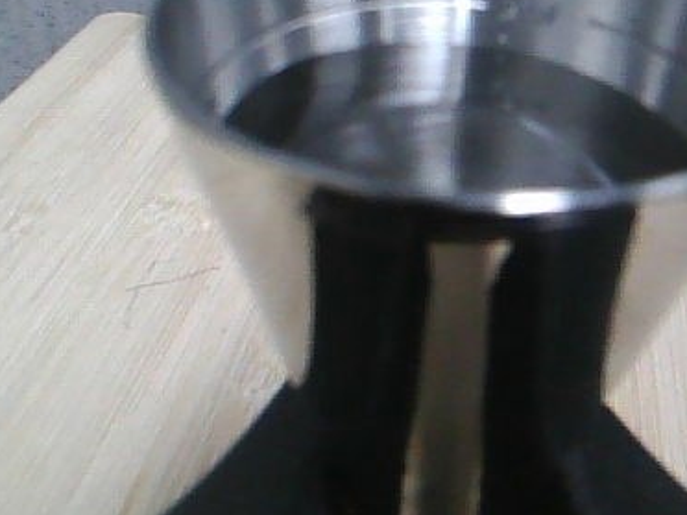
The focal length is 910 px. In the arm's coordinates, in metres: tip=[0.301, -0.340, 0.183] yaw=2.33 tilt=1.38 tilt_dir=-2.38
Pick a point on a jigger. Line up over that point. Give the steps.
Jigger: at (473, 74)
Spot straight below the gripper: (433, 386)
Gap right in the picture ≈ 0.001 m
Gap up in the picture ≈ -0.006 m (measured parallel to the ground, though from here the point appears above the landing spot)
Picture right, in the arm's axes = (cos(yaw), sin(yaw)) = (cos(2.33), sin(2.33)) = (-0.688, 0.725)
Picture up, in the arm's axes = (-sin(yaw), cos(yaw)) = (-0.725, -0.688)
Move = gap right · picture right + gap up · picture up = 0.001 · (-0.688, 0.725) + (-0.006) · (-0.725, -0.688) = (0.004, 0.005) m
Target = tip + move = (0.301, -0.340) + (0.004, 0.005) = (0.305, -0.335) m
Distance to move = √(0.004² + 0.005²) = 0.006 m
Lined up to begin with (within 0.02 m)? 0.006 < 0.02, so yes
